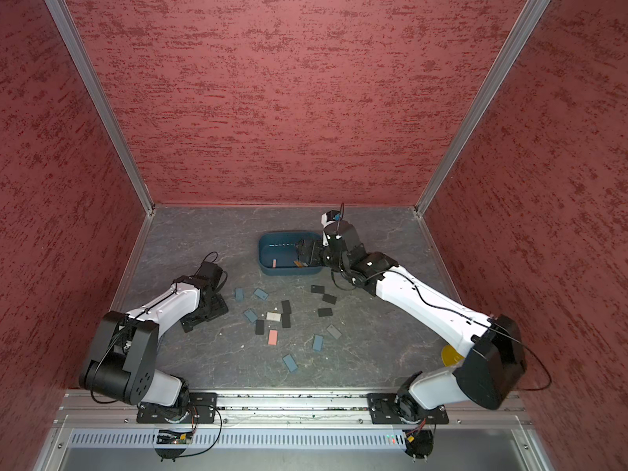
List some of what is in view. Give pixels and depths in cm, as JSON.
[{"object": "grey eraser tilted", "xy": [331, 329], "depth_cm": 89.1}, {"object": "blue eraser", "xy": [251, 316], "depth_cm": 91.7}, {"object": "blue eraser", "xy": [318, 340], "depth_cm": 86.6}, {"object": "blue eraser tilted top", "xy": [260, 293], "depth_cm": 96.9}, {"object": "pink eraser", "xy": [273, 334], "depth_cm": 88.1}, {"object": "black eraser", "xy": [285, 304], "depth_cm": 94.8}]
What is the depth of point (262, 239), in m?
1.04
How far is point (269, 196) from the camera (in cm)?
122.4
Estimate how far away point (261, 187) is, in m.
1.18
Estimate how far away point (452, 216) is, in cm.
106.5
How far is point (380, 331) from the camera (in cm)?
89.7
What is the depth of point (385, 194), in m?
1.21
